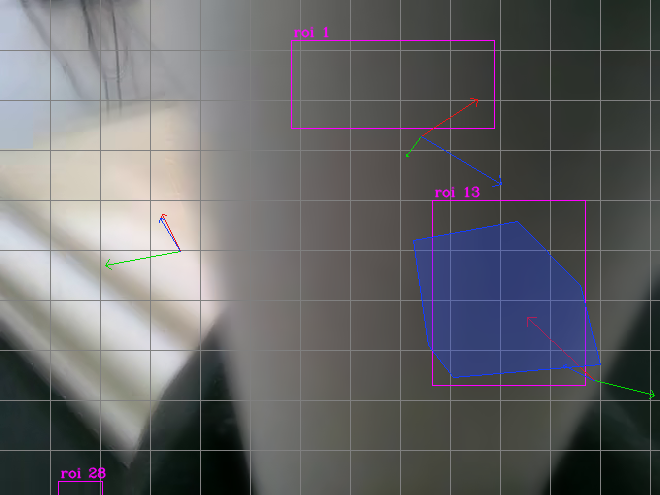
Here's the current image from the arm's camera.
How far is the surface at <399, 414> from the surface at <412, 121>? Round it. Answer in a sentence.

The 3D distance between the surface at <399, 414> and the surface at <412, 121> comes to 4 cm.

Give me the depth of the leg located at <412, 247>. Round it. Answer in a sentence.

The leg located at <412, 247> appears at a camera distance of 5 cm.

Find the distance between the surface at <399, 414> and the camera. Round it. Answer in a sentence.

The camera's distance to the surface at <399, 414> comes out to 6 cm.

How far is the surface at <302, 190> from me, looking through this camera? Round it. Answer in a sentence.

The range from the camera to the surface at <302, 190> is 5 cm.

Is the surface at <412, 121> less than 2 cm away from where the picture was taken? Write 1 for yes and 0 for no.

0

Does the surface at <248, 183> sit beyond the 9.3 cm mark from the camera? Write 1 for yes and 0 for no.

0

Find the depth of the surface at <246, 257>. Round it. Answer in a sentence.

From where the picture was taken, the surface at <246, 257> is about 5 cm away.

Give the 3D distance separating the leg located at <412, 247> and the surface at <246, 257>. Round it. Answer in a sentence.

The vector from the leg located at <412, 247> to the surface at <246, 257> has a length of 2 cm.

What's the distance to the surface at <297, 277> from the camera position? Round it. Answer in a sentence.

The distance from the camera to the surface at <297, 277> is 5 cm.

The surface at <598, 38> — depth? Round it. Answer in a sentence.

The camera sees the surface at <598, 38> at a depth of 4 cm.

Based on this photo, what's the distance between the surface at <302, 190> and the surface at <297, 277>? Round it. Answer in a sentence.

Taking depth into account, the surface at <302, 190> and the surface at <297, 277> are 1 cm apart.

